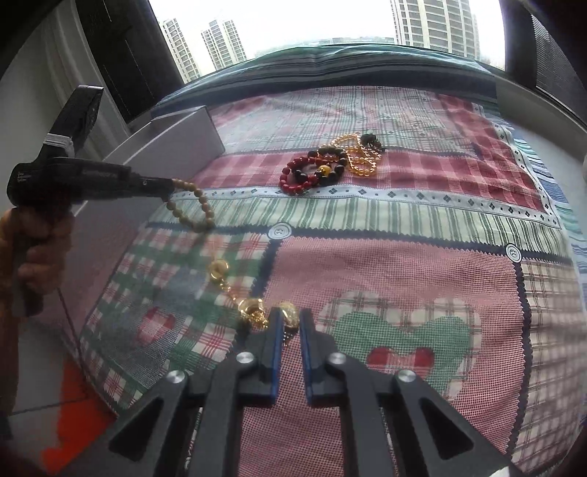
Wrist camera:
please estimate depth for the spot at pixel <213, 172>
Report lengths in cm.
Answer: From the lens, the spot at pixel <213, 172> is about 32.7 centimetres away.
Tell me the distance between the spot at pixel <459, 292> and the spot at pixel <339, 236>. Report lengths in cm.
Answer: A string stretched from the spot at pixel <459, 292> to the spot at pixel <339, 236> would measure 11.6 centimetres.
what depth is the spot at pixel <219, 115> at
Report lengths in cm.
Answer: From the lens, the spot at pixel <219, 115> is about 54.2 centimetres away.
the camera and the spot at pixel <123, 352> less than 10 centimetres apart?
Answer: No.
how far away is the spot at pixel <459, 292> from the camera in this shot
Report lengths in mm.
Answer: The spot at pixel <459, 292> is at a depth of 139 millimetres.
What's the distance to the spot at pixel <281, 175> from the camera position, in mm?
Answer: The camera is separated from the spot at pixel <281, 175> by 263 millimetres.
